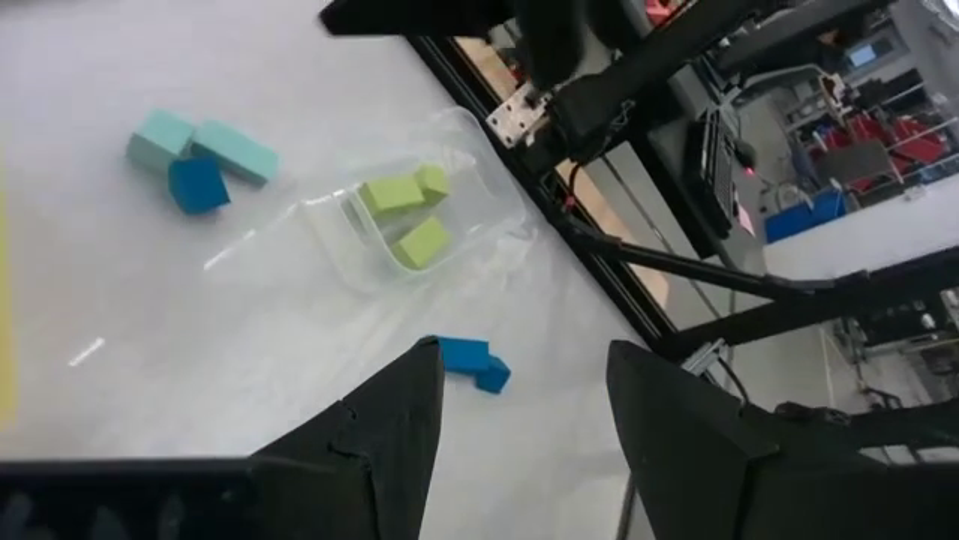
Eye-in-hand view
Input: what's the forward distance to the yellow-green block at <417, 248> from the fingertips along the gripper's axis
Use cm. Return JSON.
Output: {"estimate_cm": 33.7}
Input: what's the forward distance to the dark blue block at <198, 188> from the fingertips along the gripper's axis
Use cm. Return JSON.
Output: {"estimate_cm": 25.3}
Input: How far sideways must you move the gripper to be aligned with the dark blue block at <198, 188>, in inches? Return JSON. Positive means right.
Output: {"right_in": -8.6}
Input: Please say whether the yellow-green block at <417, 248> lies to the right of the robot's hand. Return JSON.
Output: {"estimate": false}
